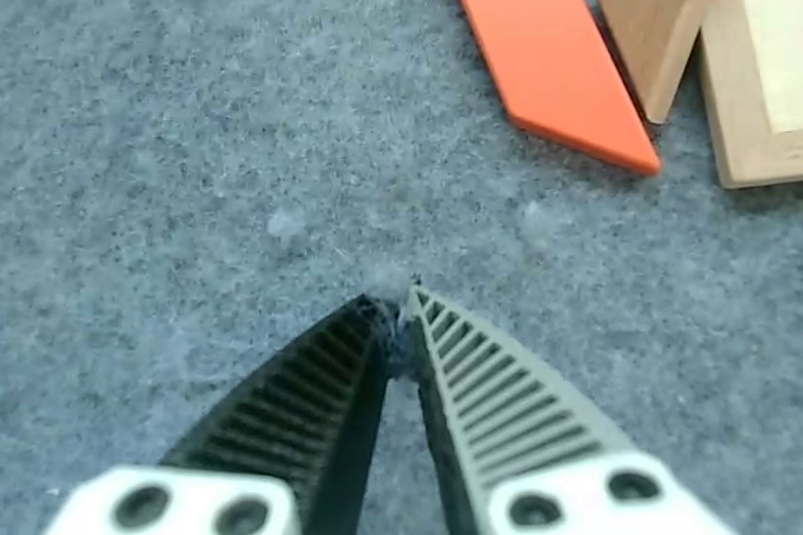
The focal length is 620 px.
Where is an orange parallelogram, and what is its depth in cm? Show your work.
Pixel: (553, 69)
Endpoints: (495, 80), (599, 32)
Span in the image = √((599 - 495)² + (80 - 32)²) = 115 px
Physical span ≈ 2.5 cm
Distance from the camera = focal length × physical span / span in the image = 620 × 2.5 / 115 = 13.5 cm
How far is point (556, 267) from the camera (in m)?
0.14
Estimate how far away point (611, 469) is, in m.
0.08
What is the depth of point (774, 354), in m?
0.13
